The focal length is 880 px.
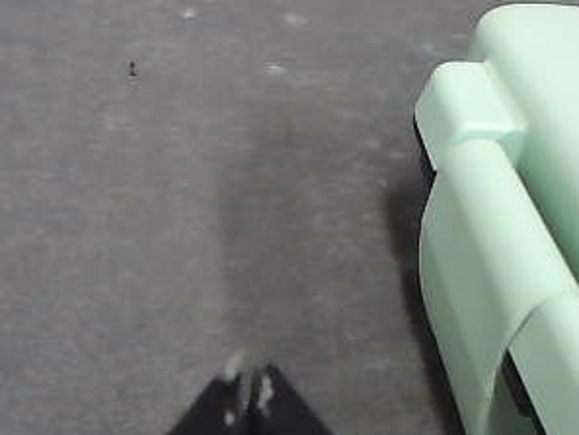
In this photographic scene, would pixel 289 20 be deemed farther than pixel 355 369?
Yes

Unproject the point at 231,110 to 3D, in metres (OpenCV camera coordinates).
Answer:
(-0.028, -0.052, 0.424)

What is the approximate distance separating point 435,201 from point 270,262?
0.074 meters

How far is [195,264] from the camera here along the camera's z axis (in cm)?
32.6

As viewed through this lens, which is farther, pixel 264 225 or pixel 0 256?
pixel 264 225

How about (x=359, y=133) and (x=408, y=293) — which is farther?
(x=359, y=133)

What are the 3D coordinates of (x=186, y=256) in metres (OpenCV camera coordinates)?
(-0.039, 0.015, 0.329)

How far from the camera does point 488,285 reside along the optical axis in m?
0.238

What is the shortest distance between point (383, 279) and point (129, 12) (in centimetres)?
25.7

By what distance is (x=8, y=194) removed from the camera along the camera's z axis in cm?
34.6

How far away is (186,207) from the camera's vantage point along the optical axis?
0.354 metres

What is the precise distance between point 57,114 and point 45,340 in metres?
0.149

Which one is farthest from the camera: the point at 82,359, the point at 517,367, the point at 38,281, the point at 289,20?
the point at 289,20

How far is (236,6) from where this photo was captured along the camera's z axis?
53.2 cm

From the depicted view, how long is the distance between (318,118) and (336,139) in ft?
0.070

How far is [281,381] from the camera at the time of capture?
0.113 m

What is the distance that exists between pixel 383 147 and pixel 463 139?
0.134 m

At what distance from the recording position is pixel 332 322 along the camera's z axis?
0.309 m

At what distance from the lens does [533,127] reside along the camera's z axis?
27.5 cm

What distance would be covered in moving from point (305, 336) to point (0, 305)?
0.103m

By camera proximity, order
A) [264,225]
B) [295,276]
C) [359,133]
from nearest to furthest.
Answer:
[295,276] < [264,225] < [359,133]

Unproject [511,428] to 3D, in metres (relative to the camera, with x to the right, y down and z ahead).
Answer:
(0.059, 0.056, 0.241)

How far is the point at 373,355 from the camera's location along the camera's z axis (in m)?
0.298
